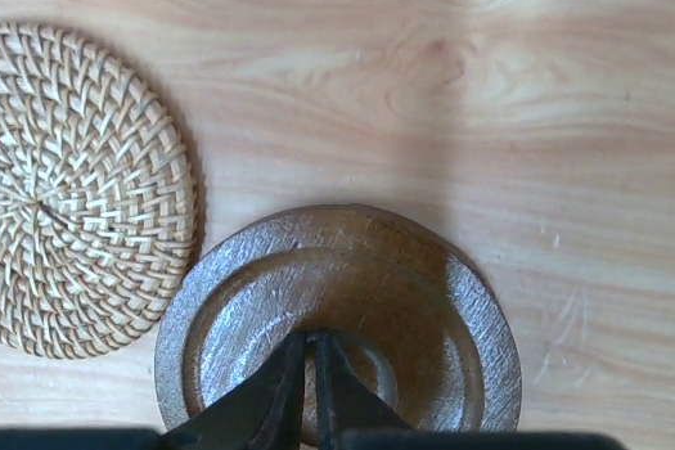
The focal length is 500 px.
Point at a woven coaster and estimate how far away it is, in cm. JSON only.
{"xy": [46, 188], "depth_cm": 14.8}
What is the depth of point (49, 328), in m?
0.16
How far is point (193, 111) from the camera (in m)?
0.14
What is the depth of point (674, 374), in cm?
14.4
